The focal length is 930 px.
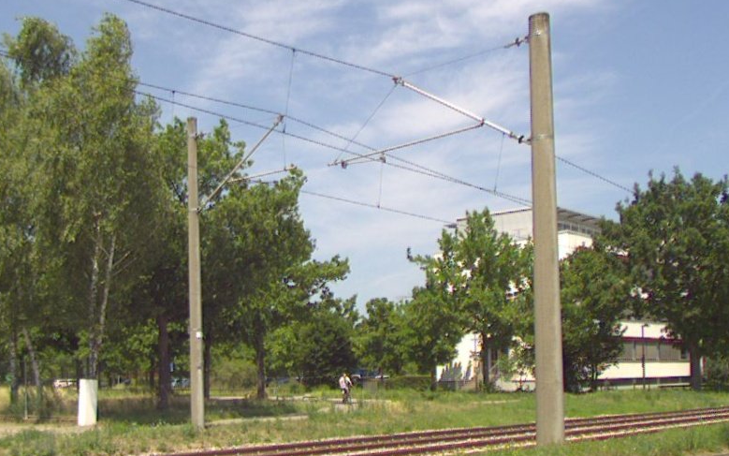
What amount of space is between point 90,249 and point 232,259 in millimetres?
7189

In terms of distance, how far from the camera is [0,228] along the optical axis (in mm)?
27064

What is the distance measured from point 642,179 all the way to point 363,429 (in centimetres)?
4511

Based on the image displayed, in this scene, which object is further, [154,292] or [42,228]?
[154,292]

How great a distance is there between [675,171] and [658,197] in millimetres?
2453

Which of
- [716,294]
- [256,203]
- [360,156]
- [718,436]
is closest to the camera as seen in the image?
[718,436]

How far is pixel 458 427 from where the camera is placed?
87.1ft

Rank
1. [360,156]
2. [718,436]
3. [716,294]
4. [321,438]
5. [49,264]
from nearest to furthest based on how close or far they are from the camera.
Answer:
[718,436]
[360,156]
[321,438]
[49,264]
[716,294]

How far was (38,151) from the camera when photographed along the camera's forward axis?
2556 cm

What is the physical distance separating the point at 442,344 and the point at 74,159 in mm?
48974

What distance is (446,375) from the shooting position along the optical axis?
78.6 m

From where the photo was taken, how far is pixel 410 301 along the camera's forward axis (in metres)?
55.6

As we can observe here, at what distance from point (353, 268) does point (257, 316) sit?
784cm

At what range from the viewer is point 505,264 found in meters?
56.0

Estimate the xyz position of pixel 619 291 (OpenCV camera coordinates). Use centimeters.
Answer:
(1491, 382, 5818)

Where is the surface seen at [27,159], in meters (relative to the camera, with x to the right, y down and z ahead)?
(-9.45, -1.91, 25.39)

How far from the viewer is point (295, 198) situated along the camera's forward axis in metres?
34.2

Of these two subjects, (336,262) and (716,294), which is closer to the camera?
(336,262)

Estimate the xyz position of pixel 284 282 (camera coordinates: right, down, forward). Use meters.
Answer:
(-4.56, 2.97, 53.18)

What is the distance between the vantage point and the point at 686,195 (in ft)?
197

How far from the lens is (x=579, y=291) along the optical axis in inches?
2516

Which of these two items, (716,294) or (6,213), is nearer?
(6,213)

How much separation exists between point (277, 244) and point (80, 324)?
9.38 metres
